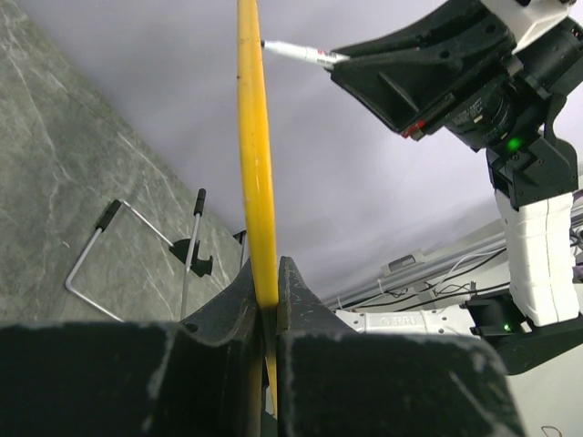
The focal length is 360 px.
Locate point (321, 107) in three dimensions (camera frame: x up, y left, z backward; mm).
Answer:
(192, -52, -605)

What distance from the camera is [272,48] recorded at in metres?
0.227

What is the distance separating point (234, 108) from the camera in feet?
1.945

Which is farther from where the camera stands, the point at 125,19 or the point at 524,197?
the point at 125,19

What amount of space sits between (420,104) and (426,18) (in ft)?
0.205

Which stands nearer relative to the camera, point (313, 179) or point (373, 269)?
point (313, 179)

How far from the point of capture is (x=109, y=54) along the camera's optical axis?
0.522m

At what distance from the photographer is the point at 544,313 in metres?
0.422

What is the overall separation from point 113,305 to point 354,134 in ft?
1.541

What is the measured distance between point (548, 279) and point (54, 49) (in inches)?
27.55

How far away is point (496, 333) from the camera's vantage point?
0.443 meters

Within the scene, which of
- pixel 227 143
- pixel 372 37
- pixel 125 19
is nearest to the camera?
pixel 125 19

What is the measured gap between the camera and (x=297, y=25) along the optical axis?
523 mm

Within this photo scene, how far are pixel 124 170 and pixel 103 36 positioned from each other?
0.196 meters

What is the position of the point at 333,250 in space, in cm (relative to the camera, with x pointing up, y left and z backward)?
(-6.9, -10.0, -82.0)

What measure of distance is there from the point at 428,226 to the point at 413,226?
1.44 inches

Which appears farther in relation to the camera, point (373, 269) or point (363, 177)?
point (373, 269)

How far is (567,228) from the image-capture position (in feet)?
1.234

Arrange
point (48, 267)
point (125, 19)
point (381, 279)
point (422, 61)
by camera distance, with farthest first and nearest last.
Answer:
1. point (381, 279)
2. point (125, 19)
3. point (48, 267)
4. point (422, 61)

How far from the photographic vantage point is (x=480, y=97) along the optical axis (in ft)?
0.883

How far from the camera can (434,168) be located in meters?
0.699

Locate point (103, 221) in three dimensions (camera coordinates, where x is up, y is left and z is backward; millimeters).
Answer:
(-1, 225, -426)

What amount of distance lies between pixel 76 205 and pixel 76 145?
0.299ft
